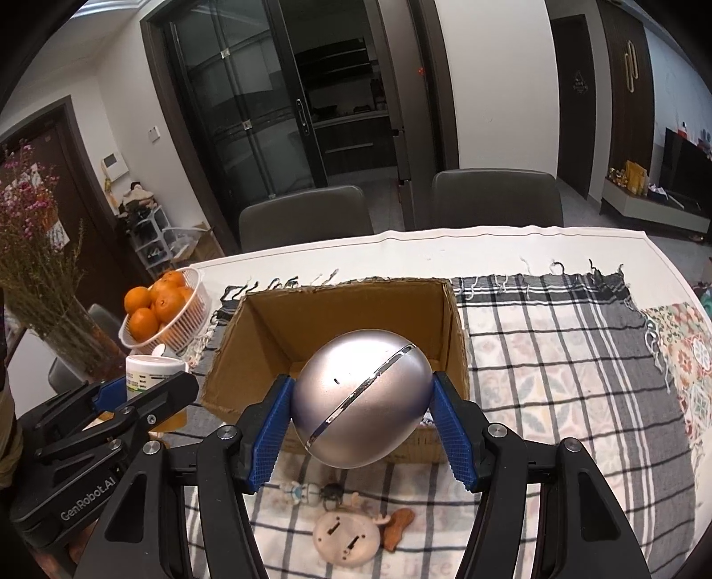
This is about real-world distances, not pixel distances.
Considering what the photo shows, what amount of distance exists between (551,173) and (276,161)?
1.55m

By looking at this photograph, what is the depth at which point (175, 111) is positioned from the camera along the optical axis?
103.0 centimetres

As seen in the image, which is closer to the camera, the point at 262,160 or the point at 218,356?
the point at 218,356

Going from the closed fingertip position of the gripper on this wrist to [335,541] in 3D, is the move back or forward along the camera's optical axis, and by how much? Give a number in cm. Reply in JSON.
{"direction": "forward", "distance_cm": 6.7}

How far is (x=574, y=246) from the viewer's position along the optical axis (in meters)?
0.47

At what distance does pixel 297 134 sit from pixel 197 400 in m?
1.39

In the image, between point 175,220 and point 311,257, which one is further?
point 175,220

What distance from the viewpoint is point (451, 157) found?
1.16 meters

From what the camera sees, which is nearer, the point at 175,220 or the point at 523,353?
the point at 523,353

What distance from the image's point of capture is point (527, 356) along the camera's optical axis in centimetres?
33.3

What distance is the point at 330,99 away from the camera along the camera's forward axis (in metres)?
2.69

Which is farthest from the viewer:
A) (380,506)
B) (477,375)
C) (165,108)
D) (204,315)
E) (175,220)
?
(175,220)

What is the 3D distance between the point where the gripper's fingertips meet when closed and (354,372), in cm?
3.5

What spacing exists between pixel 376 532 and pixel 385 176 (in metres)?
3.23

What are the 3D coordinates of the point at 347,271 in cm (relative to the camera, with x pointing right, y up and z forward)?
(-2.6, 7.1, 55.1)

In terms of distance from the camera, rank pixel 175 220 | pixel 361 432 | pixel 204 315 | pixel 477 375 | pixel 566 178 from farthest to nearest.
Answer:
pixel 566 178
pixel 175 220
pixel 204 315
pixel 477 375
pixel 361 432

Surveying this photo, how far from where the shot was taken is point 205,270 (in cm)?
70.2

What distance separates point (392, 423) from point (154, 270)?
2092mm

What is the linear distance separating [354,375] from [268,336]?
27.5 centimetres

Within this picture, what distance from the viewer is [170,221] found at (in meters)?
1.53

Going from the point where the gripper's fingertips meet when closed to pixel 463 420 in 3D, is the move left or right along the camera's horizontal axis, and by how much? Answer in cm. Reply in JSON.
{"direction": "right", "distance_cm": 3.2}

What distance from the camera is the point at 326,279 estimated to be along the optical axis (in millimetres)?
545

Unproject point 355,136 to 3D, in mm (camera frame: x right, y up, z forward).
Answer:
(-52, 1982, 2750)

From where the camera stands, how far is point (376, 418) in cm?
9.3

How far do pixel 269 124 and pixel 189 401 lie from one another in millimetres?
1557

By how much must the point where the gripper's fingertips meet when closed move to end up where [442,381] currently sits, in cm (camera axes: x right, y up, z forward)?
(3.1, 0.7, -2.8)

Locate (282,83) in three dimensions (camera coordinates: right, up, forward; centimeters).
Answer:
(-40.1, 115.2, 102.3)
